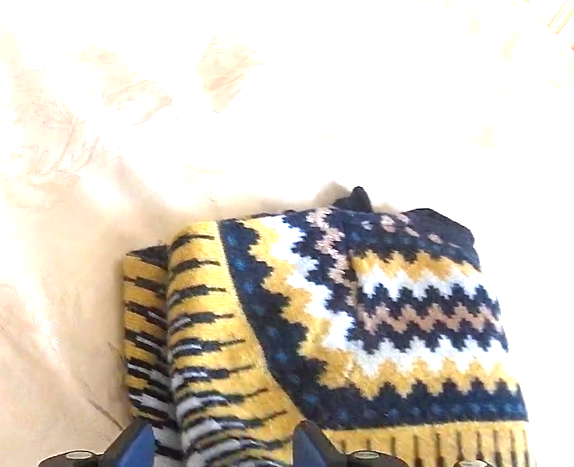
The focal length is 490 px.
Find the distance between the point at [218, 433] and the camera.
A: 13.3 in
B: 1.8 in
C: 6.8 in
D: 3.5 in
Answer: C
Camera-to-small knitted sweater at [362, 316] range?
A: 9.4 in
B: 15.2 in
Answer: A
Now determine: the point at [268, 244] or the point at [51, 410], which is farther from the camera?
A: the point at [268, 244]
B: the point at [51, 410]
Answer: A
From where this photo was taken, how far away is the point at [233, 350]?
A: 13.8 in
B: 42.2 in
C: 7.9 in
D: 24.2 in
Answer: C
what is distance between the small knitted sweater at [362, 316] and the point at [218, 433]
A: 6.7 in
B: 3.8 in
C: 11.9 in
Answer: B
